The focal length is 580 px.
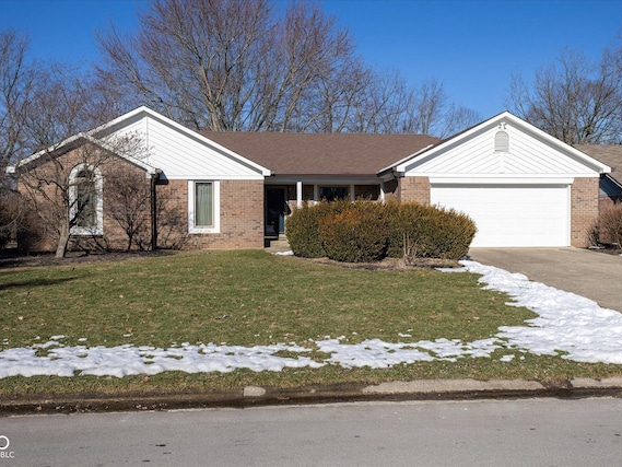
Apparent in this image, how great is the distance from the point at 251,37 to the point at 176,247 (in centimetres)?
2117

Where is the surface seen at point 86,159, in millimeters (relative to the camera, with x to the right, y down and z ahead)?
(-6507, -2159, 16800)

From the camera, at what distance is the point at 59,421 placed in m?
5.44

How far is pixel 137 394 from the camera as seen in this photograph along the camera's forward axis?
6048 millimetres

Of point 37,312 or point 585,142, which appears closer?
point 37,312

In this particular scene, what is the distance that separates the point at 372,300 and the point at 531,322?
2.80 meters

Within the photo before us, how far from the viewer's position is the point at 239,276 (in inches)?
527

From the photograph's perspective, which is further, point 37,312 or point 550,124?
point 550,124

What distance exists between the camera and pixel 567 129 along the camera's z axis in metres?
44.1

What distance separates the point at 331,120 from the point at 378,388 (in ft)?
119

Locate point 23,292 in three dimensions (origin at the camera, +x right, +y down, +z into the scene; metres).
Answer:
(-5.61, 1.15, 11.30)

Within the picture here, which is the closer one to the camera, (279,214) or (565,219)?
(565,219)

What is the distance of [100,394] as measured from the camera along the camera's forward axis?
6.02 meters

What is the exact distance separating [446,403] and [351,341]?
7.04 feet

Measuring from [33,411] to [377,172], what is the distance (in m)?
18.2

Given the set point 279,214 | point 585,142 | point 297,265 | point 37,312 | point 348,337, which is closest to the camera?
point 348,337

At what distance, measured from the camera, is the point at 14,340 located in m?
7.81

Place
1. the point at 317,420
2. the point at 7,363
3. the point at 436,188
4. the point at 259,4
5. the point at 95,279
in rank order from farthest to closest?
1. the point at 259,4
2. the point at 436,188
3. the point at 95,279
4. the point at 7,363
5. the point at 317,420

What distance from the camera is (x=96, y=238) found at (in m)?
19.1

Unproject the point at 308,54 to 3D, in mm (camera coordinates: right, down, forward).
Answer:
(-143, -11760, 37907)

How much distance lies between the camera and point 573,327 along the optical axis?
28.2 feet

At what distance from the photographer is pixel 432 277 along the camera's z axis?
13055mm

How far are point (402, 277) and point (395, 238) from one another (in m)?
2.93
